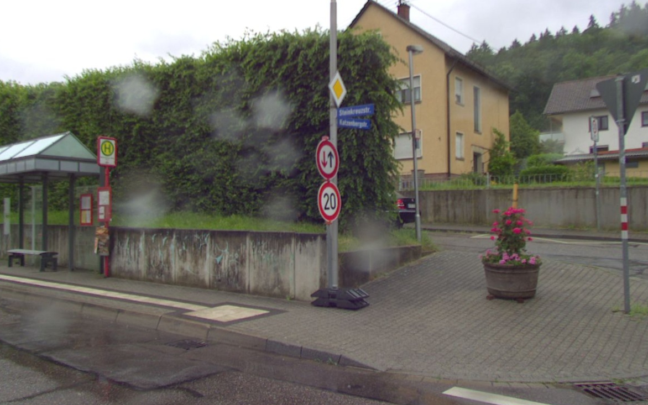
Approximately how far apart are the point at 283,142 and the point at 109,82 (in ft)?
20.5

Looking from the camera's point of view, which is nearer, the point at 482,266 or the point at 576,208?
the point at 482,266

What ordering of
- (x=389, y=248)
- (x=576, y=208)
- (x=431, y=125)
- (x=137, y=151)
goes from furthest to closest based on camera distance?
(x=431, y=125), (x=576, y=208), (x=137, y=151), (x=389, y=248)

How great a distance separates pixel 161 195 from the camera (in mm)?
14398

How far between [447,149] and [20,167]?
66.2 ft

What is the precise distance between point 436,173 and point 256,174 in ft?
55.4

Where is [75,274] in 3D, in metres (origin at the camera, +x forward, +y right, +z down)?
(12.65, -5.89, 1.66)

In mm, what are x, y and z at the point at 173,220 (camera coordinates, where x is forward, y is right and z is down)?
(12071, -3351, 393)

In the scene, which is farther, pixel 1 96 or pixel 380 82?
pixel 1 96

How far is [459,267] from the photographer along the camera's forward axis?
10175mm

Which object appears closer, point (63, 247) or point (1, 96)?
point (63, 247)

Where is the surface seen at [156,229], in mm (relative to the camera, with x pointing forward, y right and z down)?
(10849, -3360, 525)

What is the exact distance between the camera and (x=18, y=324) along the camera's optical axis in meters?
17.7

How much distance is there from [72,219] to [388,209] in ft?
33.5

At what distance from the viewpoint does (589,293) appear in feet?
26.8

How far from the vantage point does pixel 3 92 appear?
18528 millimetres

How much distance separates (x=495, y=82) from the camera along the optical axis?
33111 millimetres

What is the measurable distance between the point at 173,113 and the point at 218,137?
1.49 metres

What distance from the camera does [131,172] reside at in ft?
50.9

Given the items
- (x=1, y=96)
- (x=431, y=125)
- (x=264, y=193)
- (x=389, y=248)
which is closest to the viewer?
(x=389, y=248)

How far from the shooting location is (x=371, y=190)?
35.2 feet

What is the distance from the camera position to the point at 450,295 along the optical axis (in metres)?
8.52

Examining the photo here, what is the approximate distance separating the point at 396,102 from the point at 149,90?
6.58m
